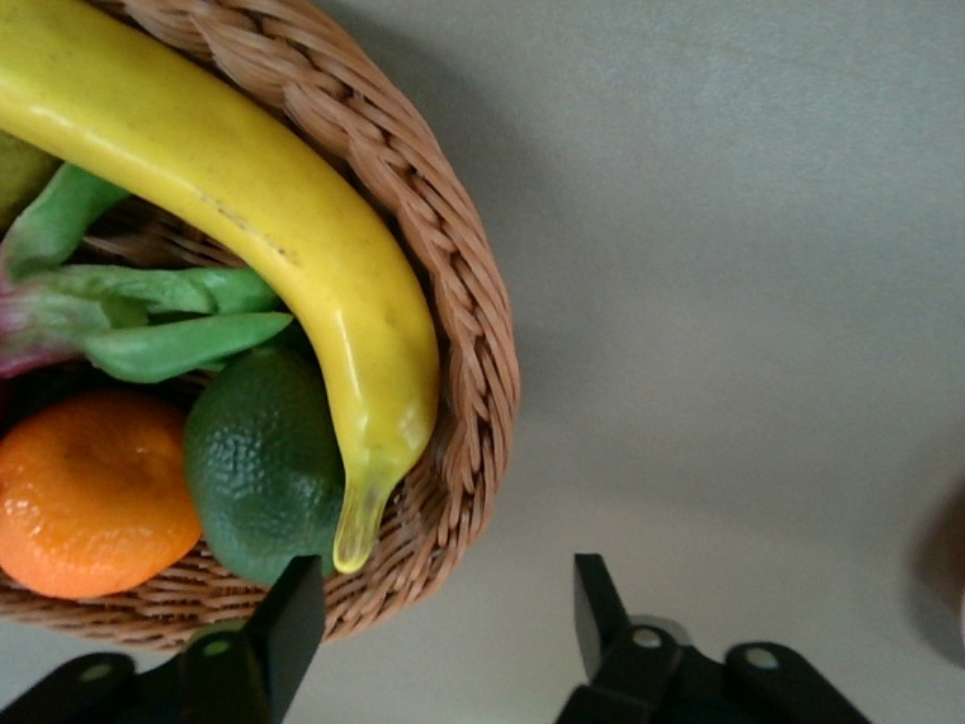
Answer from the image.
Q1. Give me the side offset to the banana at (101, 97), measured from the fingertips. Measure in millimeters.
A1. 84 millimeters left

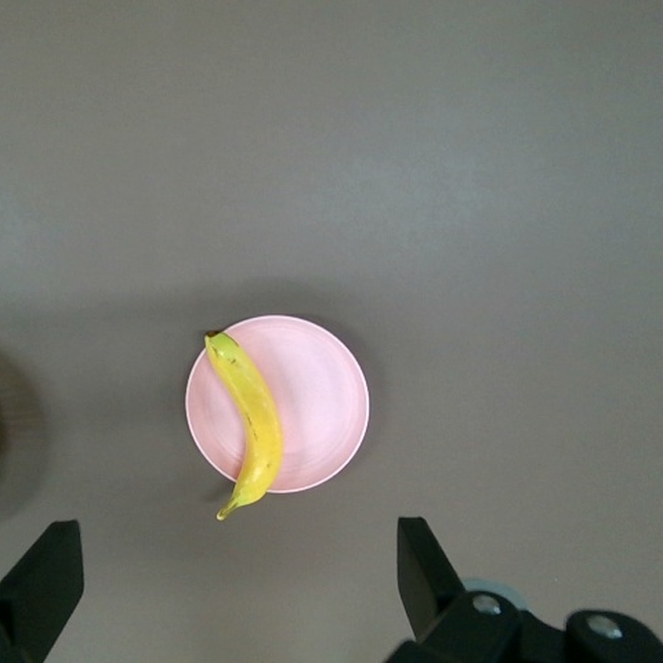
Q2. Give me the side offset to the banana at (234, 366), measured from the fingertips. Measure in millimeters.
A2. 28 millimeters left

